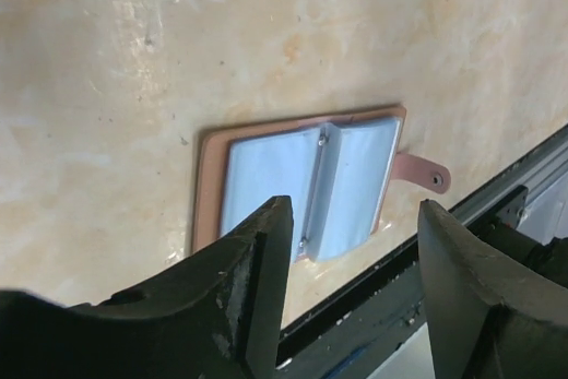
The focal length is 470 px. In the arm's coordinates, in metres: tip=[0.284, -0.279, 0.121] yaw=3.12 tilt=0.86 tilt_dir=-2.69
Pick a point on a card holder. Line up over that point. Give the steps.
Card holder: at (302, 185)
Where the gripper would land: (182, 112)
Offset right in the image ≈ 0.061 m
Offset up in the image ≈ -0.066 m
Image right, in the arm's axes = (cos(yaw), sin(yaw)) = (cos(3.12), sin(3.12)) = (-1.000, 0.022)
Image up, in the arm's axes = (-sin(yaw), cos(yaw)) = (-0.022, -1.000)
Move = offset right × image right + offset up × image up = 0.061 × (-1.000, 0.022) + (-0.066) × (-0.022, -1.000) = (-0.060, 0.067) m
Target = tip + move = (0.284, -0.279) + (-0.060, 0.067) = (0.224, -0.212) m
Distance to move = √((-0.060)² + 0.067²) = 0.090 m
Lined up already (within 0.02 m)? 0.090 ≥ 0.02, so no
